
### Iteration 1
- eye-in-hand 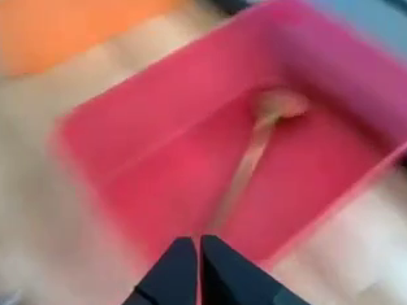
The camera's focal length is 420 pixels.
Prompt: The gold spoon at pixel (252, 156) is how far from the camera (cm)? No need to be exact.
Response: around 29cm

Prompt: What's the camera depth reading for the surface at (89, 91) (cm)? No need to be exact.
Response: around 32cm

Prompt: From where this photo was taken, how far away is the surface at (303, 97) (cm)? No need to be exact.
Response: around 32cm


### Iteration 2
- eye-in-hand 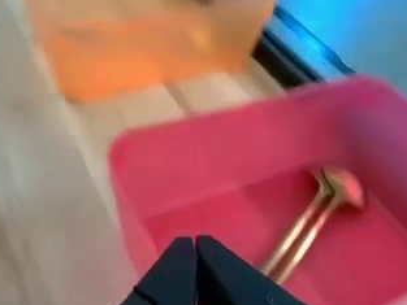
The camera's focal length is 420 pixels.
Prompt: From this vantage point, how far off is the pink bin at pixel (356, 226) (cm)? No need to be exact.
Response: around 28cm

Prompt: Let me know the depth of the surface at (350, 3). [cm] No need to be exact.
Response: around 254cm


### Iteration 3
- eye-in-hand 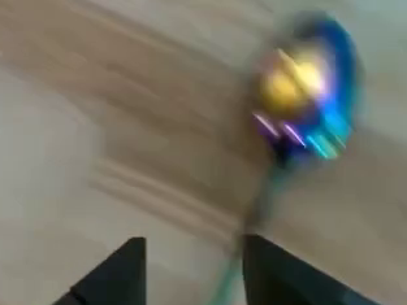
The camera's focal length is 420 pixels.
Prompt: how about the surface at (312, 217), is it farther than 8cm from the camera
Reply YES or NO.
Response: YES

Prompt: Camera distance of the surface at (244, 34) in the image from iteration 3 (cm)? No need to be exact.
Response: around 16cm

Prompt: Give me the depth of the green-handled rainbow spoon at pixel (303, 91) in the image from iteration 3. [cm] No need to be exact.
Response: around 15cm

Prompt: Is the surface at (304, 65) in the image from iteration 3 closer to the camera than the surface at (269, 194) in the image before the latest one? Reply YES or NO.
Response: YES

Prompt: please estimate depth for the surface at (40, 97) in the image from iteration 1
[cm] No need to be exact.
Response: around 32cm

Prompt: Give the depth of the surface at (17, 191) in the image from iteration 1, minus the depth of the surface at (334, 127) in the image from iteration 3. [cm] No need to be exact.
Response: 11cm

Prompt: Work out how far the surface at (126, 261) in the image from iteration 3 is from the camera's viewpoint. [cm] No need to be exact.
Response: around 8cm

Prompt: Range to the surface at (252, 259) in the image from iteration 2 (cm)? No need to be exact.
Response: around 25cm

